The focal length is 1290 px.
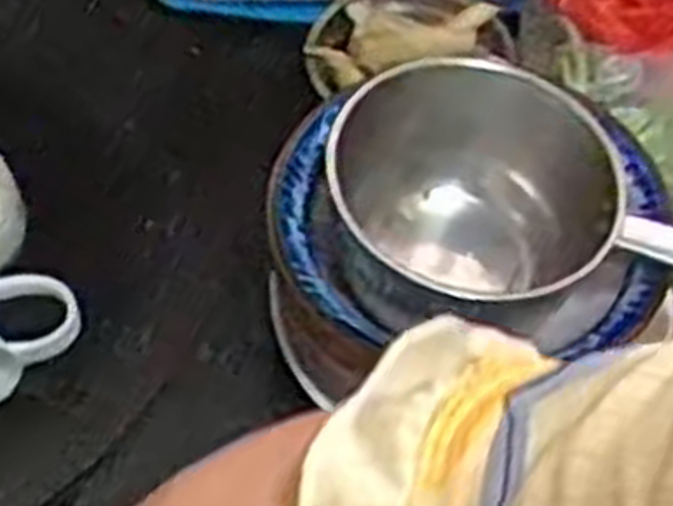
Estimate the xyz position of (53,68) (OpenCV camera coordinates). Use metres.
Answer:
(-0.196, -0.127, 0.899)

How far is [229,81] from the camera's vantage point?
83.6 centimetres

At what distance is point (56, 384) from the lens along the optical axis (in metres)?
0.791

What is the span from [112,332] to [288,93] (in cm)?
18.5

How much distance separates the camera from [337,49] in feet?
2.649

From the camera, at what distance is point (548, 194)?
660 mm

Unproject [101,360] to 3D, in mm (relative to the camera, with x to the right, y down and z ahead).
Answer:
(-143, 65, 789)

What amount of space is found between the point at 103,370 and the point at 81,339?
25 millimetres

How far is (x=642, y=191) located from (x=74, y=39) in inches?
16.34

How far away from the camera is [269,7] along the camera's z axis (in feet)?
2.820

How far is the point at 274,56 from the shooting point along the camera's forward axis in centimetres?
80.3

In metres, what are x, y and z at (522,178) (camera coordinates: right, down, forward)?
(0.095, -0.038, 0.658)

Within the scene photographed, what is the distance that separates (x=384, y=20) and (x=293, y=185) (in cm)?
19.3

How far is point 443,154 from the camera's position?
0.673m

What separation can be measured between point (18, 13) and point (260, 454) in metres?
0.616

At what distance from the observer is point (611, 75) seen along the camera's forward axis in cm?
71.0

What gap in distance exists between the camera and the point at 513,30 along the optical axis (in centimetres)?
76.1
